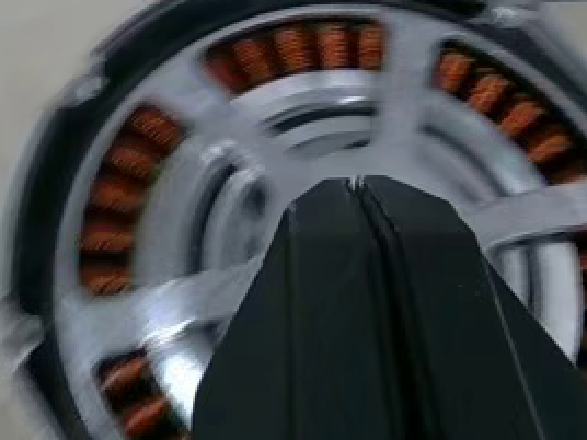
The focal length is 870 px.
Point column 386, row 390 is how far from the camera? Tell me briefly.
Relative to the camera, point column 386, row 390 sits at a depth of 2.6 in.

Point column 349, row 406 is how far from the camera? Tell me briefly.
Relative to the camera, point column 349, row 406 sits at a depth of 2.5 in.

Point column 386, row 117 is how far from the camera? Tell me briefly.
Relative to the camera, point column 386, row 117 sits at a depth of 4.5 in.

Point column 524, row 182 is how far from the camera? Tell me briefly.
Relative to the camera, point column 524, row 182 sits at a depth of 4.5 in.

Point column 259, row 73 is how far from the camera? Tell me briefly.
Relative to the camera, point column 259, row 73 sits at a depth of 4.7 in.

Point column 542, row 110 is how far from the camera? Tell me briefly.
Relative to the camera, point column 542, row 110 sits at a depth of 4.6 in.

